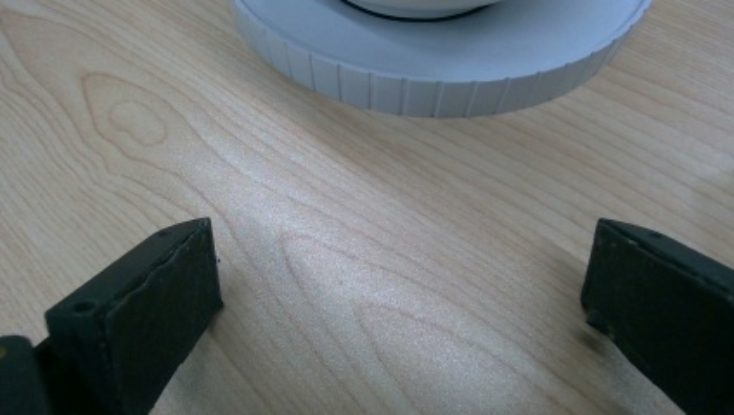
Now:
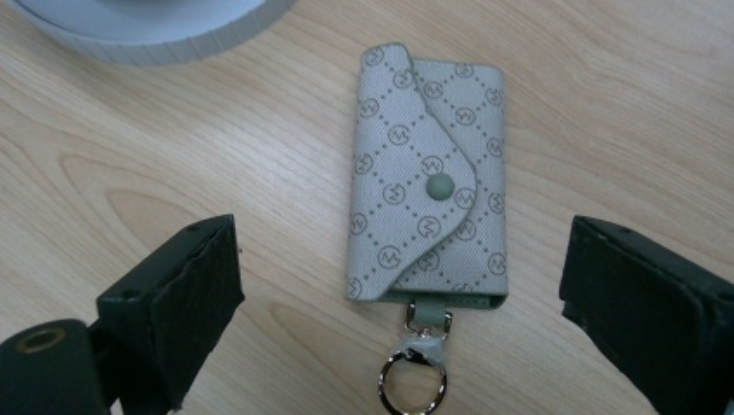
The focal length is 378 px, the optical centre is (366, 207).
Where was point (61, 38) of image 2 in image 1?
[308, 71]
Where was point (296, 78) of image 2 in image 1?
[644, 154]
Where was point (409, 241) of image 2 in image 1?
out of view
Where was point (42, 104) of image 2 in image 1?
[263, 155]
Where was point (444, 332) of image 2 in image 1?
out of view
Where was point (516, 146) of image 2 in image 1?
out of view
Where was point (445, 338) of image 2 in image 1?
out of view
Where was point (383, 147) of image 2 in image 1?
out of view
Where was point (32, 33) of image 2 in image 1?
[258, 67]
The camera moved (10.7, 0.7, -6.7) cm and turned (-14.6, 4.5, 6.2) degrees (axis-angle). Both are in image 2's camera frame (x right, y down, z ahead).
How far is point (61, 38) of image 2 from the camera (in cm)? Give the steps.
Match in image 1: (308, 71)
Lens distortion: small
Without the rotation = (308, 71) rotated by (14.6, -4.5, -6.2) degrees = (244, -45)
Shift in x = 244 − 61 = 183 px
Pixels from centre = 244 − 366 = -122 px
Depth = (focal length × move right − pixels from centre × move ahead) ÷ shift = (378 × 10.7 − (-122) × (-6.7)) ÷ 183 = (4044.6 − 817.4) ÷ 183 = 3227.2 ÷ 183 = 17.6 cm
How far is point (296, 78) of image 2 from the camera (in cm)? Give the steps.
Match in image 1: (644, 154)
Lens distortion: small
Without the rotation = (644, 154) rotated by (14.6, -4.5, -6.2) degrees = (608, 26)
Shift in x = 608 − 296 = 312 px
Pixels from centre = 608 − 366 = 242 px
Depth = (focal length × move right − pixels from centre × move ahead) ÷ shift = (378 × 10.7 − 242 × (-6.7)) ÷ 312 = (4044.6 − (-1621.4)) ÷ 312 = 5666 ÷ 312 = 18.2 cm
